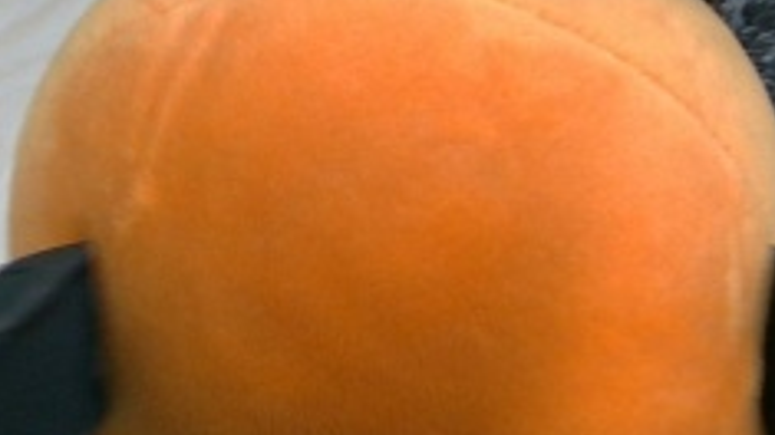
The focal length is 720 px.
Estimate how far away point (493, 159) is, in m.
0.07
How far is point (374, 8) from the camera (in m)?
0.08
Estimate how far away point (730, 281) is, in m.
0.08
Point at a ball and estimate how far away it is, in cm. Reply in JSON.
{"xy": [400, 212], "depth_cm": 7.4}
